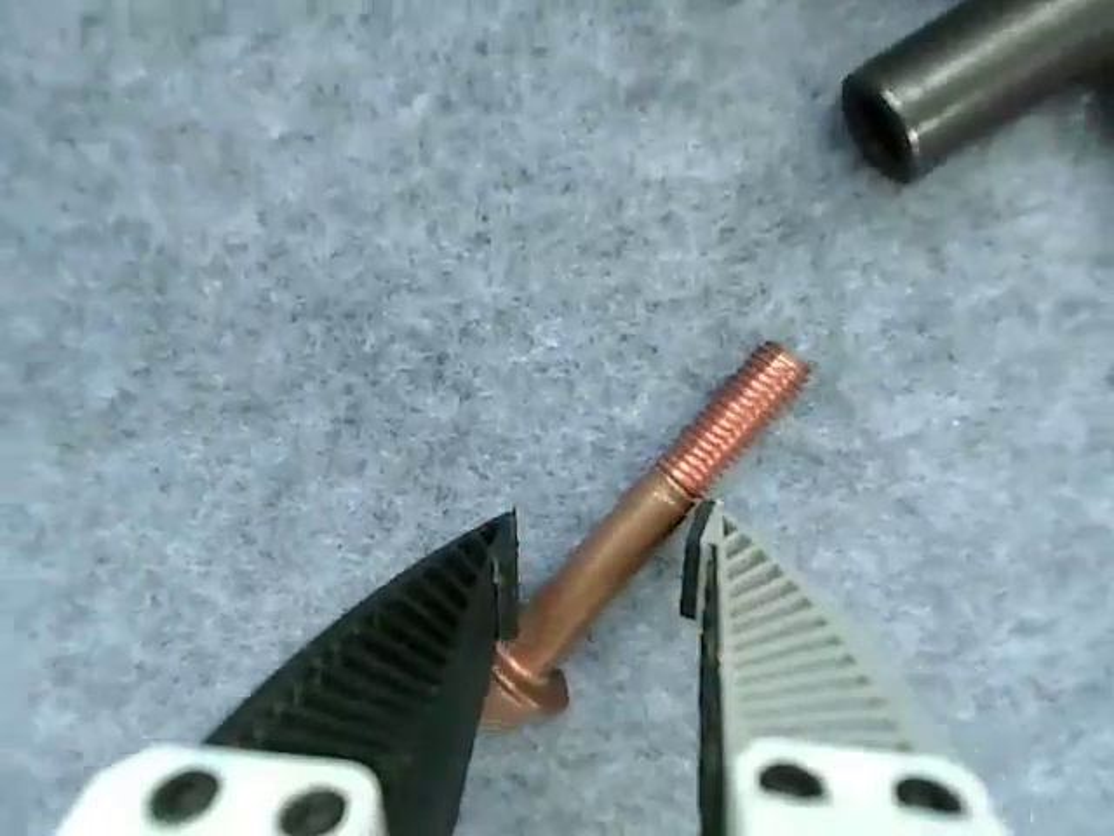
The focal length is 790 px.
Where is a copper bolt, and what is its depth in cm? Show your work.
Position in the image: (528, 683)
Endpoints: (491, 730), (775, 344)
Size in the image = sqrt((775 - 491)^2 + (730 - 344)^2) = 479 px
Real size ≈ 7.8 cm
Depth = focal length * real size / size in the image = 790 * 7.8 / 479 = 12.9 cm
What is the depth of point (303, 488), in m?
0.126
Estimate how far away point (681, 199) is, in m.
0.114
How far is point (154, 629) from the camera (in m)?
0.133
